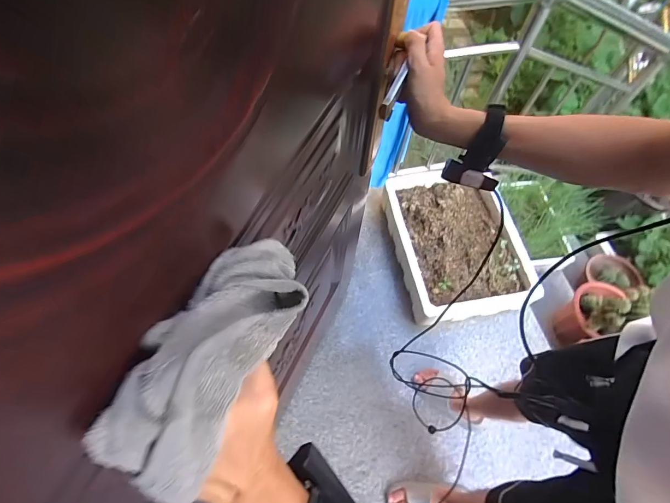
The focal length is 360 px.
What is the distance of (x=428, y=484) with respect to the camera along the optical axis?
110.7 centimetres

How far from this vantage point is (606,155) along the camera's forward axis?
378 mm

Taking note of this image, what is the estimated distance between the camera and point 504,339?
1.330 meters

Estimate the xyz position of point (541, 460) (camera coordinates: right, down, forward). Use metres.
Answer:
(0.657, 0.662, 1.159)

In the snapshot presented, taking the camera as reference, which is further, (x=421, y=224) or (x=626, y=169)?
(x=421, y=224)

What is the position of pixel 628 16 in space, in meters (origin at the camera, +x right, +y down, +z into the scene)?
(0.891, -0.714, 1.104)

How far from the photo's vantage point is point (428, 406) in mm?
1230

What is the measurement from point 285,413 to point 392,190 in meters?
0.935

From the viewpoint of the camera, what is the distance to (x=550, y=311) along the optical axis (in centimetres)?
165.7

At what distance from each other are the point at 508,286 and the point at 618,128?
3.338ft

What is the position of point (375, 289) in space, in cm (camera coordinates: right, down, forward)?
(15.9, 14.9, 142.1)

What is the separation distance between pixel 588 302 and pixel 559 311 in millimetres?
316

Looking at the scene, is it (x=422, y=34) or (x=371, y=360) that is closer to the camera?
(x=422, y=34)

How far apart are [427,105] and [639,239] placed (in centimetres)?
175.3

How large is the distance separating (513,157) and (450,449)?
1058 mm

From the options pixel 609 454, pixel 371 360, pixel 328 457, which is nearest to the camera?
pixel 609 454

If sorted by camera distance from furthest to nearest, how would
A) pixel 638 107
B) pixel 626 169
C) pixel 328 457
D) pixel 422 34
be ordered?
pixel 638 107 > pixel 328 457 > pixel 422 34 > pixel 626 169

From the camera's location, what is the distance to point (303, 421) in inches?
47.23

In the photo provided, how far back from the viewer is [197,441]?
0.203m

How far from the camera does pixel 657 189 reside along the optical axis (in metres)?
0.377

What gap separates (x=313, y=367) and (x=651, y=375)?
107.7 cm

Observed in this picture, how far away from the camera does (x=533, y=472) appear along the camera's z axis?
1134 millimetres
